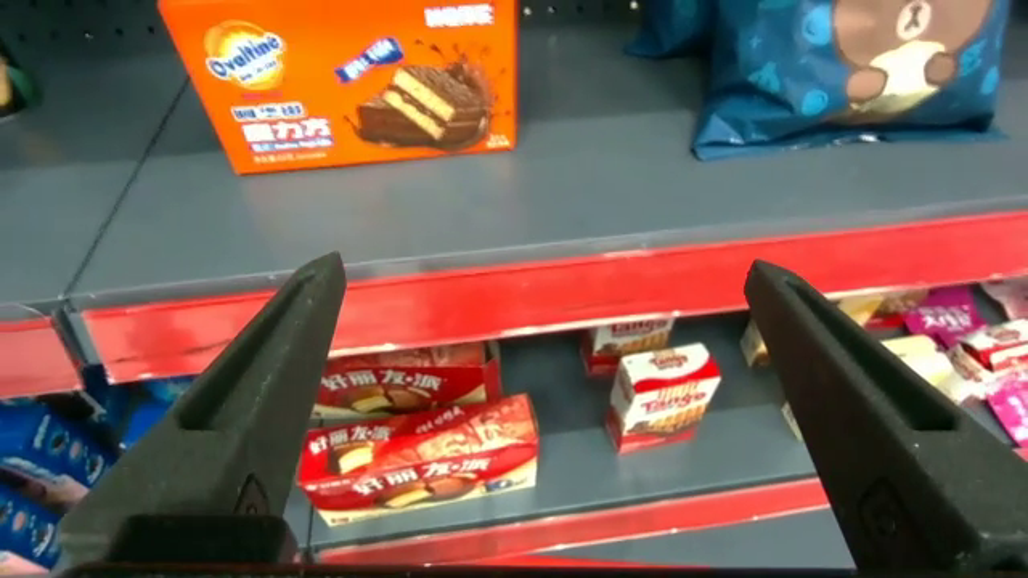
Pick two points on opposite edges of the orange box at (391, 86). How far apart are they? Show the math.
Physical span: about 18.5 cm
Edge pixels: (195, 86), (514, 86)
Span in pixels = 514 - 195 = 319 px
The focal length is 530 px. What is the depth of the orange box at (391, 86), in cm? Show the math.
Depth = focal length * physical span / span in pixels = 530 * 18.5 / 319 = 30.7 cm
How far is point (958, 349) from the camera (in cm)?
58.8
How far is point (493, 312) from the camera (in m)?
0.291
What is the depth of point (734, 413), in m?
0.689
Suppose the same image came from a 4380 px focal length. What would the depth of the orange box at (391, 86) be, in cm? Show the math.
Depth = focal length * physical span / span in pixels = 4380 * 18.5 / 319 = 254.0 cm
